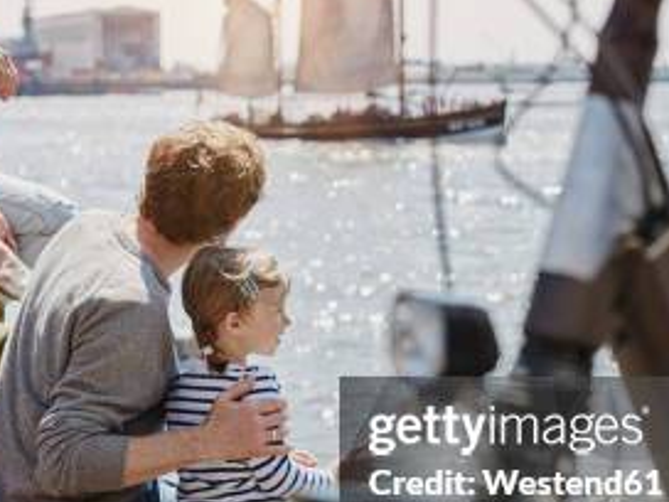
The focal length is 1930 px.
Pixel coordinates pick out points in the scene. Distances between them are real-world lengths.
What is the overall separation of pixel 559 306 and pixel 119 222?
3.39m

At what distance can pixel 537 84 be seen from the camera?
2.35 m

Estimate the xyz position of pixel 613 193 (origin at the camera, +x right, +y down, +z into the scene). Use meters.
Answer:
(0.31, -0.06, 2.17)

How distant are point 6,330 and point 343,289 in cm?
3126

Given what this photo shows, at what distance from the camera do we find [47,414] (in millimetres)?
5164

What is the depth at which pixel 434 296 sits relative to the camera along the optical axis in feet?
6.97

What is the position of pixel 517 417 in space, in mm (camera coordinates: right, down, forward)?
(202, 183, 2149)

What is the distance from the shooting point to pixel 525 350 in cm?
214

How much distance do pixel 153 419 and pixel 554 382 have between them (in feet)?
10.8

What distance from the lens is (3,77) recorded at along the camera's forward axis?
6524mm

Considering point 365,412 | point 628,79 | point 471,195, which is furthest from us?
point 471,195

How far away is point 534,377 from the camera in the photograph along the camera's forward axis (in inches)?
84.0

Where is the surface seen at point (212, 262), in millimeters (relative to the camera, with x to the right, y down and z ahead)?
(-328, 30, 5193)

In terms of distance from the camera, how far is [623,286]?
2.18 m

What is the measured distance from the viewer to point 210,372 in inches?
208

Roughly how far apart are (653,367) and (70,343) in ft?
10.2

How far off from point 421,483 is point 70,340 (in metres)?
2.90

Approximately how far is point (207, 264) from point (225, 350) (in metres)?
0.25

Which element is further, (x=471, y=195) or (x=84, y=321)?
(x=471, y=195)

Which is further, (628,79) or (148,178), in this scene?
(148,178)

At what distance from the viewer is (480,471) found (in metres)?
2.16

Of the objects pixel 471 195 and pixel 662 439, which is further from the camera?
pixel 471 195

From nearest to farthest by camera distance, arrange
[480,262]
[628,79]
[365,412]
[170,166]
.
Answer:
[628,79], [365,412], [170,166], [480,262]
